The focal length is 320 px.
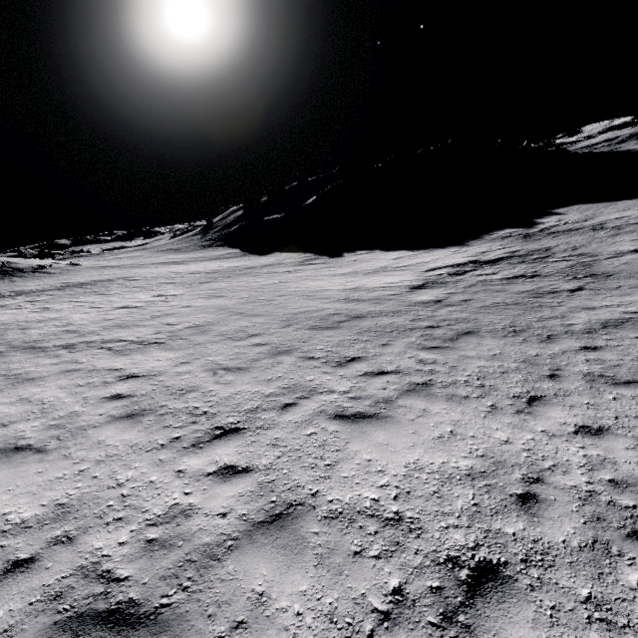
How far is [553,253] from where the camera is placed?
20.3 m

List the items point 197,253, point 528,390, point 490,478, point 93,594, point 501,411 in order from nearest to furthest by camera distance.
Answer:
point 93,594, point 490,478, point 501,411, point 528,390, point 197,253

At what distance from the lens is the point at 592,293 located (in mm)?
13062

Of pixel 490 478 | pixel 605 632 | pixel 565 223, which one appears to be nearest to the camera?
pixel 605 632

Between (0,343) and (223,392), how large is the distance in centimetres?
1132

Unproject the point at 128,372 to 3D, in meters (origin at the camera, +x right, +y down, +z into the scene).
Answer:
(-5.12, 1.43, 8.56)

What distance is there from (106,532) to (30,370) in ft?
26.3

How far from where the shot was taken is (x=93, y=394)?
24.2 ft

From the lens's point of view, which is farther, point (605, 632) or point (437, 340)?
point (437, 340)

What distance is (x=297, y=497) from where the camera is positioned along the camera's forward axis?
419 centimetres

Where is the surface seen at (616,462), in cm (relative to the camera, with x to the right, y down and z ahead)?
(433, 208, 464)

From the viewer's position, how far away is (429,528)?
146 inches

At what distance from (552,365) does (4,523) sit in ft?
33.8

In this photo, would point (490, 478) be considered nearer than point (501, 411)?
Yes

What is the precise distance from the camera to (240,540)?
3633 mm

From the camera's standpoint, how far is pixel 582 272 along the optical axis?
1602 cm

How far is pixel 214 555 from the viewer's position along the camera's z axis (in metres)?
3.48

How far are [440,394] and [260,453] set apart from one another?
390 centimetres

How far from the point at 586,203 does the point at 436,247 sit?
2059cm

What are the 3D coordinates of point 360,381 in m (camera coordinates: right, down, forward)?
(0.98, 1.47, 7.53)

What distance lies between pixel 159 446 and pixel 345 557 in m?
3.57

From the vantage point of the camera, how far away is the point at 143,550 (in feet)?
11.6

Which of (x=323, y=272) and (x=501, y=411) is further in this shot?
(x=323, y=272)
